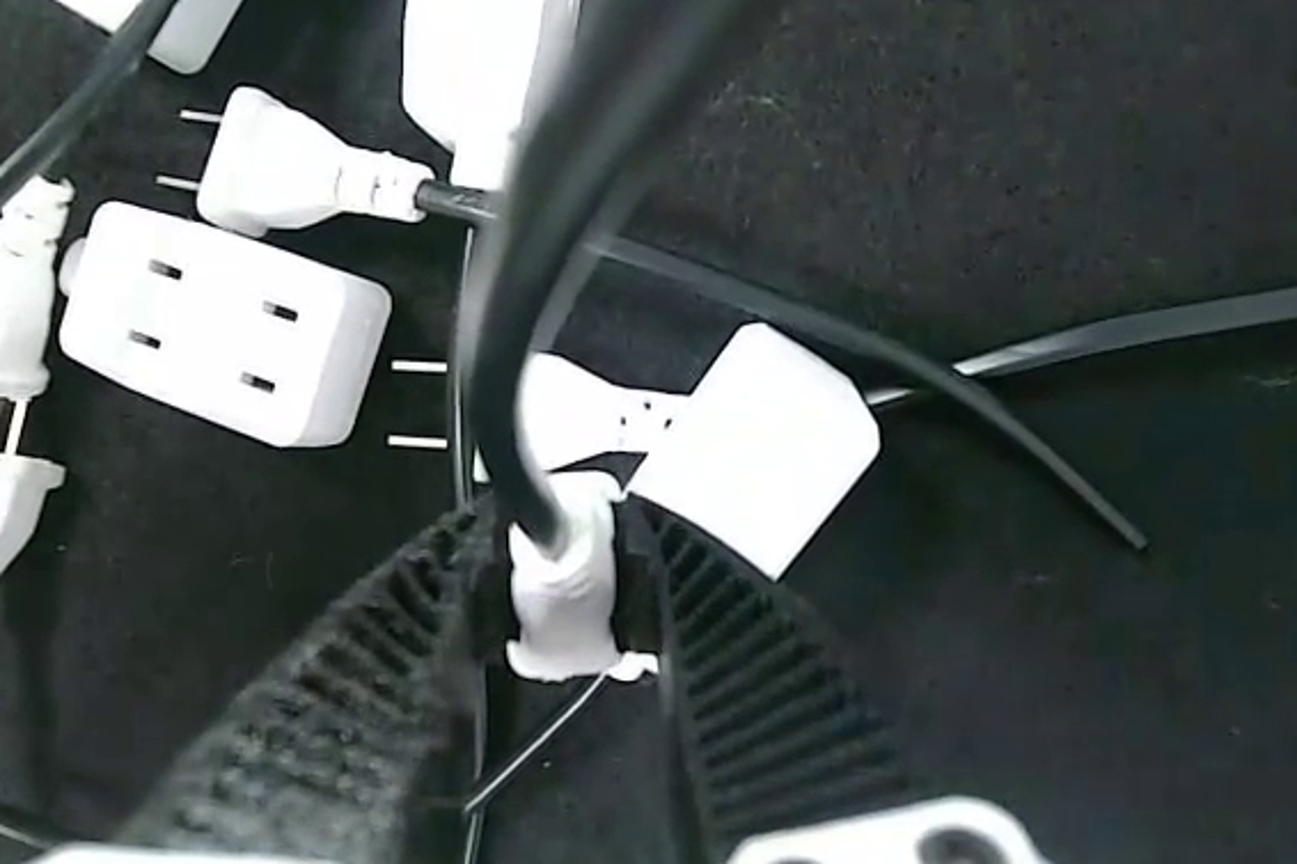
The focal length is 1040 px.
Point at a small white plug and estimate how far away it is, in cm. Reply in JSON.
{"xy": [278, 170], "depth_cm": 17.0}
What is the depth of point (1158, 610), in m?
0.159
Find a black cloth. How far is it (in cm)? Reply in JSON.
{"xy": [1068, 90], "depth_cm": 16.7}
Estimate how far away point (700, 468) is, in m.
0.159
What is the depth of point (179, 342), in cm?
16.6
